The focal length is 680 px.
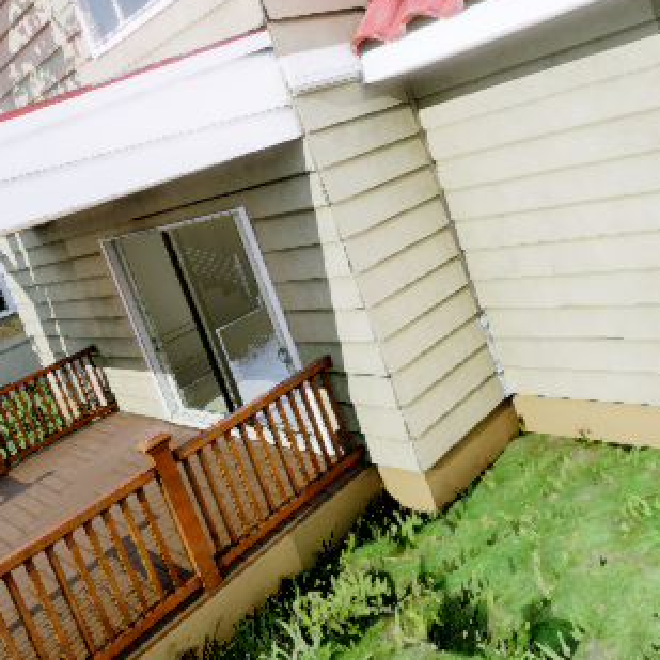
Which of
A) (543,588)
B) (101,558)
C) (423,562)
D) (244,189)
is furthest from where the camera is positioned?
(244,189)

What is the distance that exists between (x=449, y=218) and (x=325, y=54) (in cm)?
162

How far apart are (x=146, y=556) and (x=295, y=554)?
3.39 feet

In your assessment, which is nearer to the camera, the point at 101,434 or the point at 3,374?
the point at 101,434

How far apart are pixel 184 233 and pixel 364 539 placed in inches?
331

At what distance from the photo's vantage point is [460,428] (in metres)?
5.27

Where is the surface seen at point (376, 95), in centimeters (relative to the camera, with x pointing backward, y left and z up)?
(-474, -34, 171)

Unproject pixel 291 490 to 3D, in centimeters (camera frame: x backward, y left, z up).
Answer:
(-560, 23, -114)

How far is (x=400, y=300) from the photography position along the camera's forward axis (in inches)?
193

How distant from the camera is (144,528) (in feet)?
19.7

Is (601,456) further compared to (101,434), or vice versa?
(101,434)

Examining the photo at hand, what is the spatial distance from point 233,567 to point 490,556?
5.42ft

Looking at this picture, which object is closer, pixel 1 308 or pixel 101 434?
pixel 101 434

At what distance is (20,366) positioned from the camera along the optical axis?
14418 millimetres

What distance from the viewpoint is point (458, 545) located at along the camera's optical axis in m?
4.78

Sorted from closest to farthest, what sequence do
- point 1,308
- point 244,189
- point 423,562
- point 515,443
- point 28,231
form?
point 423,562 < point 244,189 < point 515,443 < point 28,231 < point 1,308

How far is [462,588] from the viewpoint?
4.28 meters

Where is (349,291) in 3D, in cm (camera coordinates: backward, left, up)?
(-478, -16, 29)

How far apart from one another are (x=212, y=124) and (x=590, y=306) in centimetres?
281

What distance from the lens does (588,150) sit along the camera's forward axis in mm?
4078

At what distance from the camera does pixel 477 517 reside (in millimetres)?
4953

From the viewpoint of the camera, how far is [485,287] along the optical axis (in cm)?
531

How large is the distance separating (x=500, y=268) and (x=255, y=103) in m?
2.20
